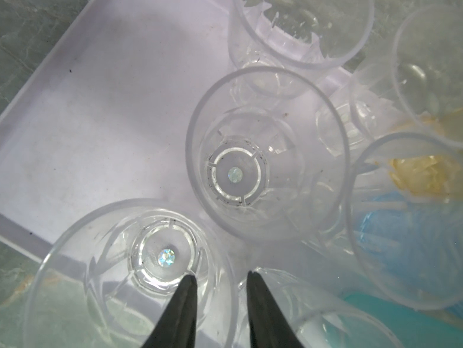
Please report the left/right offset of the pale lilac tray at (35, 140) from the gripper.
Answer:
Should be 154 millimeters to the left.
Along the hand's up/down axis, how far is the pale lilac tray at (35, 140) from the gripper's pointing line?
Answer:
Target offset 33 millimeters up.
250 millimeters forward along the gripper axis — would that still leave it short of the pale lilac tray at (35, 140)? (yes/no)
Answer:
No.
